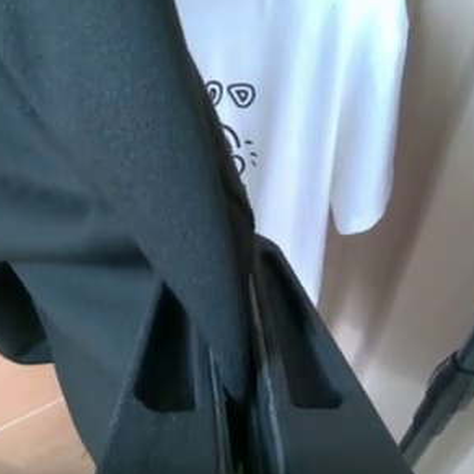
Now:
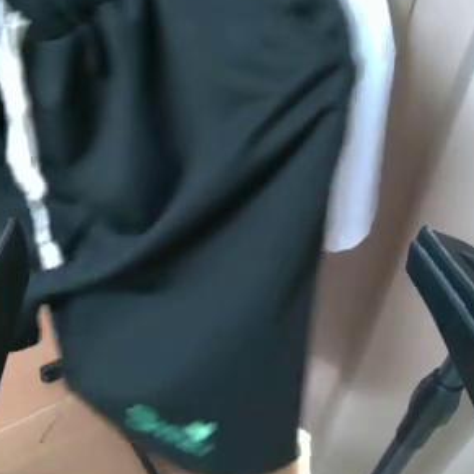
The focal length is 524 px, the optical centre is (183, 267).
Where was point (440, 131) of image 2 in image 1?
[455, 109]
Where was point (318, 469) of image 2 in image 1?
hidden
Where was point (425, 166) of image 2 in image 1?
[440, 147]
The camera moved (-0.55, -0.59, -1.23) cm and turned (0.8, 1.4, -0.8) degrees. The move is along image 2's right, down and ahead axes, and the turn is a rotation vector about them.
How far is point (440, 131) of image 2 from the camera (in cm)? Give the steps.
Same point in image 1: (455, 109)
Lens distortion: small
Without the rotation = (455, 109) rotated by (-0.8, -1.4, 0.8) degrees = (440, 122)
Parallax in y = 122 − 131 = -9 px, too small to triangulate
Estimated depth ≈ 61.5 cm
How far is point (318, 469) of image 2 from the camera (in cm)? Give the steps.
Same point in image 1: hidden, so can't triangulate
Estimated depth ≈ 118.1 cm
